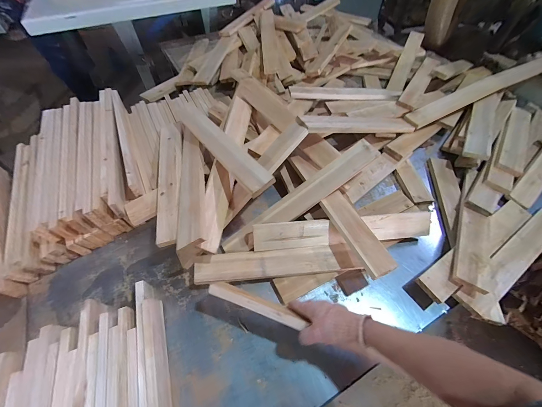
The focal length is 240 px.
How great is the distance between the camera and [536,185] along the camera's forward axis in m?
0.832

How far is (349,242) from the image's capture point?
601 millimetres

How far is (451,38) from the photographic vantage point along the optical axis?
5.116 ft

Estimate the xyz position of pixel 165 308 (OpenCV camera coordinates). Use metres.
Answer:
(-0.269, 0.266, 0.613)

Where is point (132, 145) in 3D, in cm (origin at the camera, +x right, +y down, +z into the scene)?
(-48.2, -20.3, 84.1)

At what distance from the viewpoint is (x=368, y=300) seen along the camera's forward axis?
0.629 metres

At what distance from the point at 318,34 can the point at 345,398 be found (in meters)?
1.856

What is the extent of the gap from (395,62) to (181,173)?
126.9cm

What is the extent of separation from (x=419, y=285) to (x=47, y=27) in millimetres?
1763

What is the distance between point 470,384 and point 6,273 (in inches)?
37.77

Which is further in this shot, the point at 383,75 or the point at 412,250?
the point at 383,75

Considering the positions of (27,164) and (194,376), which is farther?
(27,164)

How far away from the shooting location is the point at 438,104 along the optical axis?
94.8 cm

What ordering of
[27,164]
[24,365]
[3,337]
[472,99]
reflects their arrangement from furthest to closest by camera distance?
[472,99] > [27,164] > [3,337] > [24,365]

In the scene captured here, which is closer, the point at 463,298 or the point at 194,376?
the point at 194,376

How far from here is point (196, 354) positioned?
552 millimetres

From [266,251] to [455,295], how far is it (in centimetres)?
48.6

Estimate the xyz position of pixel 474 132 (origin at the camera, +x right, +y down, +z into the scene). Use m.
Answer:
(0.742, -0.258, 0.881)

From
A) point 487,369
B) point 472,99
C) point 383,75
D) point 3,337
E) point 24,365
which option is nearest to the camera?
point 487,369

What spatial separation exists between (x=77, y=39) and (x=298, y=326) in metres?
2.508

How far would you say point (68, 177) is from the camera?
0.674 m

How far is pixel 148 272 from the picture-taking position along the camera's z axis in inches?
25.88

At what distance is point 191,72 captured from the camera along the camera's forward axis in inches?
46.03
